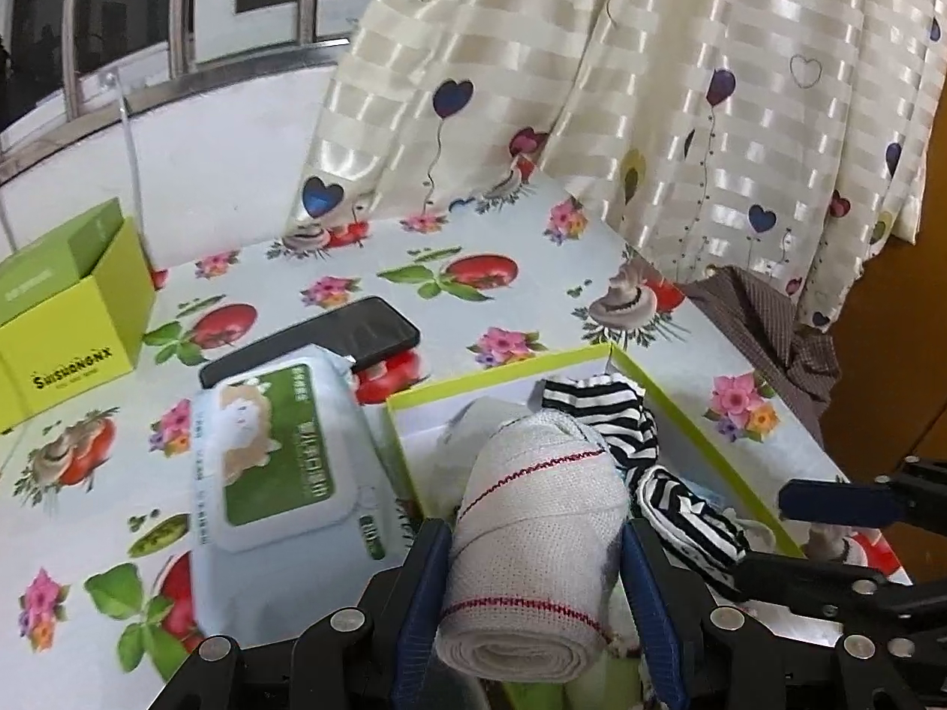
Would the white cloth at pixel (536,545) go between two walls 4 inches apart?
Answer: yes
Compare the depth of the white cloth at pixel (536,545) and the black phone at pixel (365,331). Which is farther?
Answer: black phone
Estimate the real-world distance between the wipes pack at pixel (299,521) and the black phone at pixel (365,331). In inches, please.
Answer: 8.0
